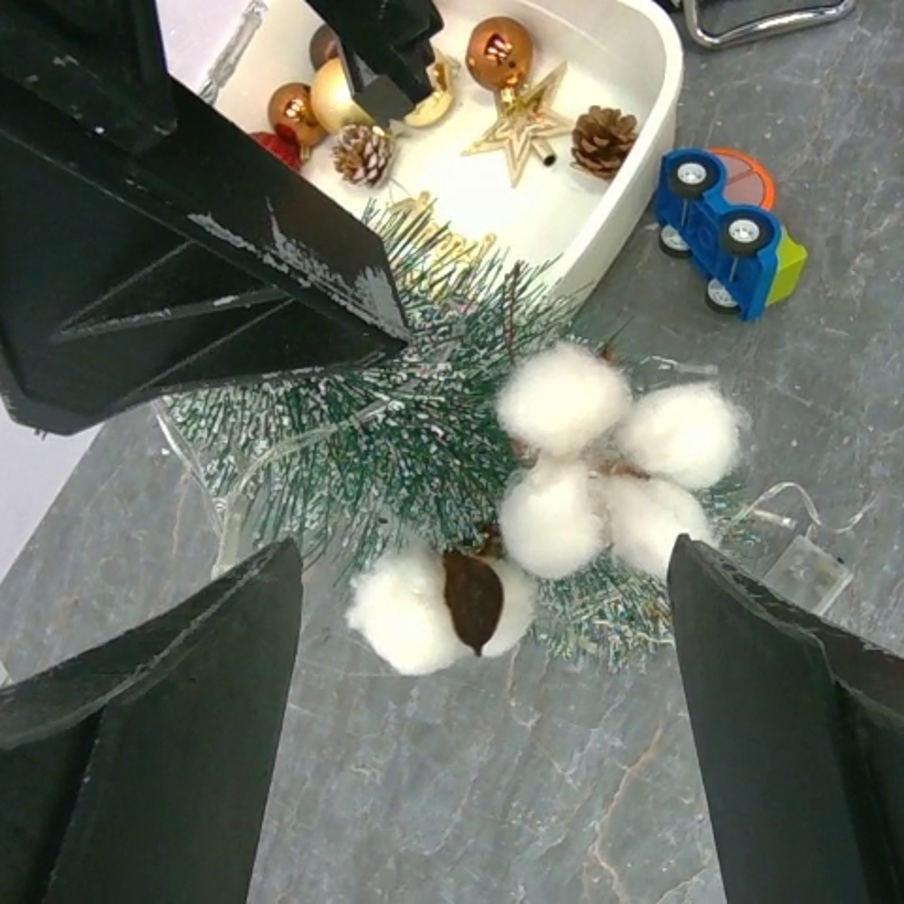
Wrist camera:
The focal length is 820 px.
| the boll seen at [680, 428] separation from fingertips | 0.093 metres |
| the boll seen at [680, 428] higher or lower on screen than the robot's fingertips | higher |
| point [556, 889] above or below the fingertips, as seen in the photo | below |
